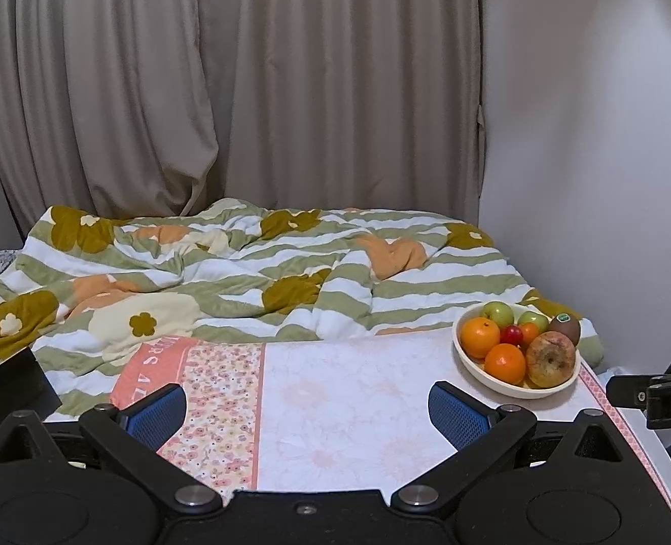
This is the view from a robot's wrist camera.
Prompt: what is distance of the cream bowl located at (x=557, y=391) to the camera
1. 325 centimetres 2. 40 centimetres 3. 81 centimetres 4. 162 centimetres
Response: 2

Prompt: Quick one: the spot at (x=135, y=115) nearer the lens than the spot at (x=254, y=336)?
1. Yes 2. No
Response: 2

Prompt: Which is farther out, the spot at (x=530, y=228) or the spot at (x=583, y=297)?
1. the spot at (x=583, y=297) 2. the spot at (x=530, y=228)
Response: 2

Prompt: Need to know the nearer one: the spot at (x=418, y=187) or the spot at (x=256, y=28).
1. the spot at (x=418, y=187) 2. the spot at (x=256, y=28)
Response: 2

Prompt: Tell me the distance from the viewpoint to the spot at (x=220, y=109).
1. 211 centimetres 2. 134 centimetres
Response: 2

